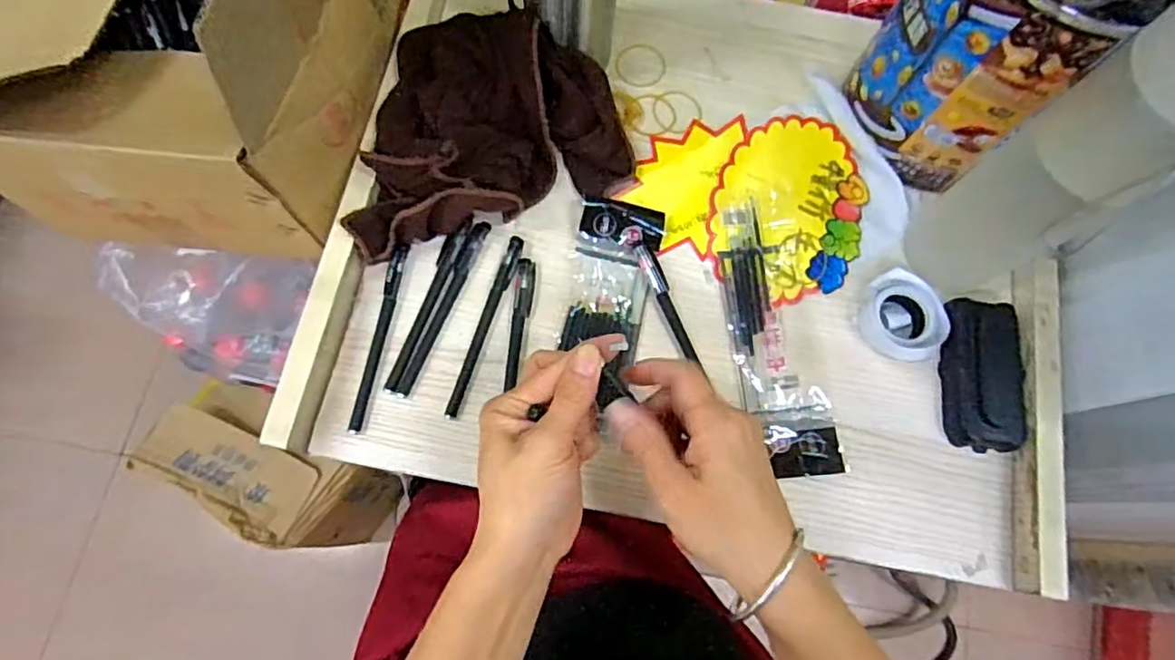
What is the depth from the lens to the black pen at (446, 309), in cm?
46.2
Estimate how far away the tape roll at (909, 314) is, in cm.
46.5
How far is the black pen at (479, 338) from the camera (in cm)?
46.0
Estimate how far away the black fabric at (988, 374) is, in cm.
45.6
